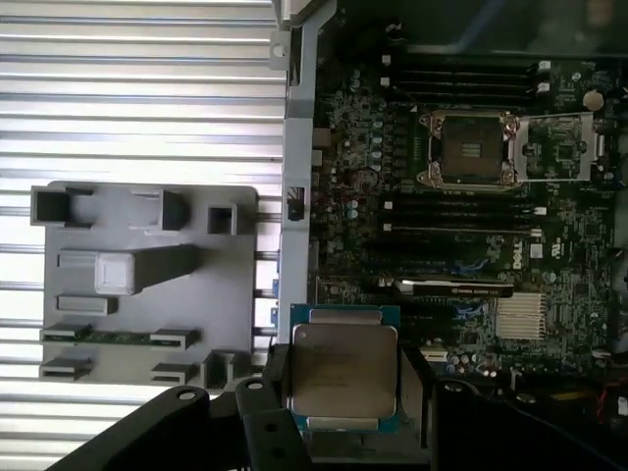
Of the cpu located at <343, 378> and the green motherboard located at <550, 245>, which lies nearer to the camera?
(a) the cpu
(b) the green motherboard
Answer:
a
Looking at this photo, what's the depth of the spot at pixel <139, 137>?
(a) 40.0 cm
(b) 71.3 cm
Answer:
a
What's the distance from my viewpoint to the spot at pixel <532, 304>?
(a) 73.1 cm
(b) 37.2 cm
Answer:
b
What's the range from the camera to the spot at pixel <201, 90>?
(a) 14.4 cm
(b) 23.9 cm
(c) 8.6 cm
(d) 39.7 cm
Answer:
d
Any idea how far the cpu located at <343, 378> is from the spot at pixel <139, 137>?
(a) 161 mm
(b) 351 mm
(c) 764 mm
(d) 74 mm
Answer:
b
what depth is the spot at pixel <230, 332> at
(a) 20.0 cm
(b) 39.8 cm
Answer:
b
